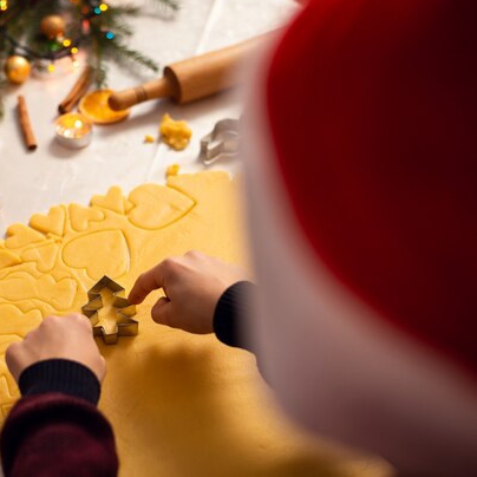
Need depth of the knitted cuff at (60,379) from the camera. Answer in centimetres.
Around 83.3cm.
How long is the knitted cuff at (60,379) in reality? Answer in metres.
Around 0.062m.
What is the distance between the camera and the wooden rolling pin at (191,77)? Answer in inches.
Around 45.5in.
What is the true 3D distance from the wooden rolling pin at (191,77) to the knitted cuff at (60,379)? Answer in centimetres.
Around 44.4cm.
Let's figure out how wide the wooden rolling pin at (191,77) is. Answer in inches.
Around 1.8in.
